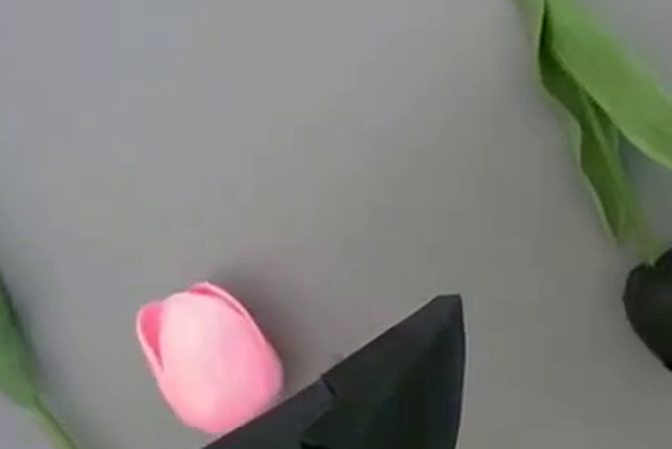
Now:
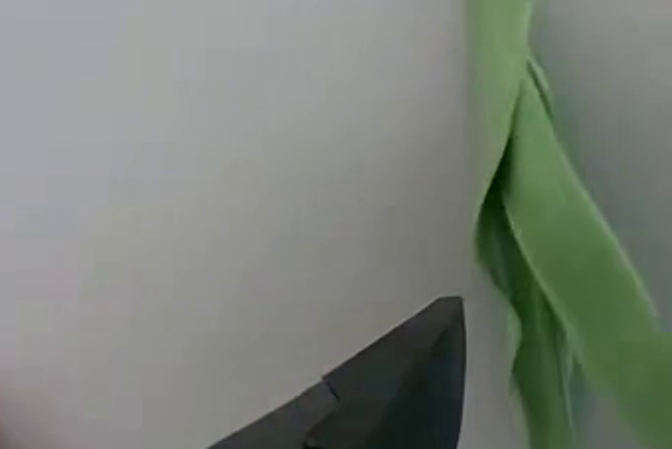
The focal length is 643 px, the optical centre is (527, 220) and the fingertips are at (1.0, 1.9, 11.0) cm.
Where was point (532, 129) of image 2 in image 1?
[562, 1]
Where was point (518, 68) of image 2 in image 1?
out of view
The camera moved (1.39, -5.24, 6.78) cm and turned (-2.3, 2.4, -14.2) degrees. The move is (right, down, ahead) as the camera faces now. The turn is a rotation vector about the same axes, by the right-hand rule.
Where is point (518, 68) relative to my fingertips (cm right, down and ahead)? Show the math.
In image 1: out of view, so can't triangulate
Estimated depth ≈ 10.9 cm
Right of the camera = (x − centre x) × depth ÷ focal length = (518 − 527) × 10.9 ÷ 643 = -0.2 cm
Down from the camera = (y − centre y) × depth ÷ focal length = (68 − 220) × 10.9 ÷ 643 = -2.6 cm
From the fingertips = (right, down, depth) − fingertips = (-0.2, -2.6, 10.9) − (1.0, 1.9, 11.0) = (-1.2, -4.5, -0.1) cm
Between the fingers? no
